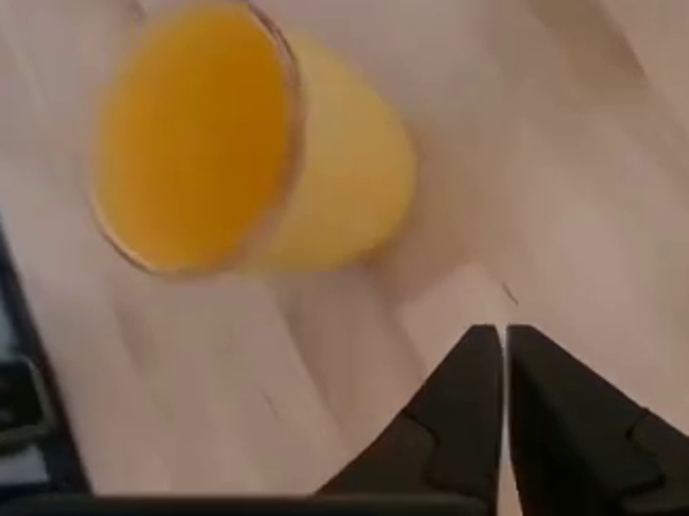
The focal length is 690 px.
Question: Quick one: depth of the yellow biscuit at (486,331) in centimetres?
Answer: Yellow biscuit not visible.

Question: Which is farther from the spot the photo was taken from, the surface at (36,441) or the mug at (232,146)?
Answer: The surface at (36,441).

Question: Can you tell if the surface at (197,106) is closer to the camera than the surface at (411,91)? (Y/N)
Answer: Y.

